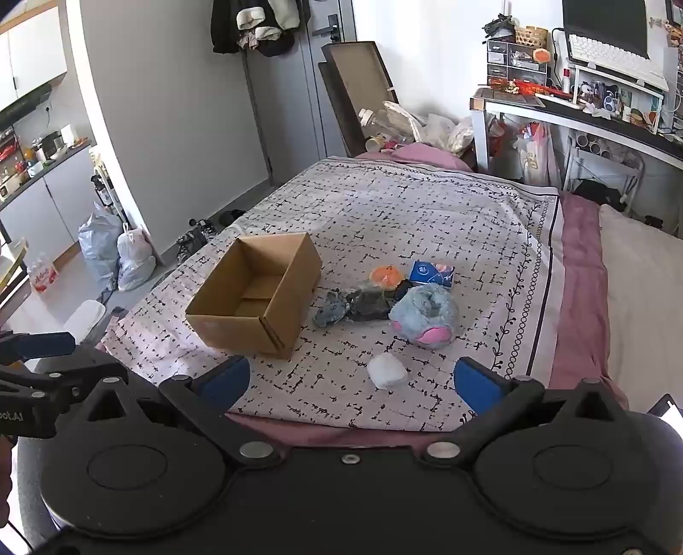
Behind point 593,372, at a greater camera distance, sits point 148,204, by 102.3 cm.
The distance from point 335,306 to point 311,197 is 44.5 cm.
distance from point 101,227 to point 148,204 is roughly 31.9 cm
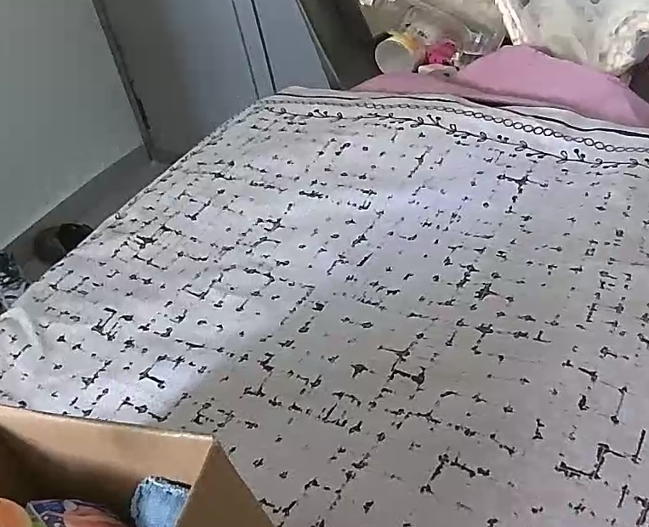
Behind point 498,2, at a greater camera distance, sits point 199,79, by 80.3 cm.
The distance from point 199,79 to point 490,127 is 111.1 cm.
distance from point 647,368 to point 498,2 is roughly 57.5 cm
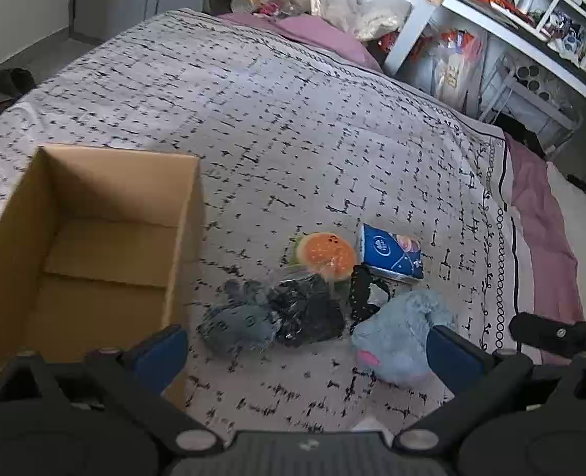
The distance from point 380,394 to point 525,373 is 25.6 cm.
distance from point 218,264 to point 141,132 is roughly 21.9 cm
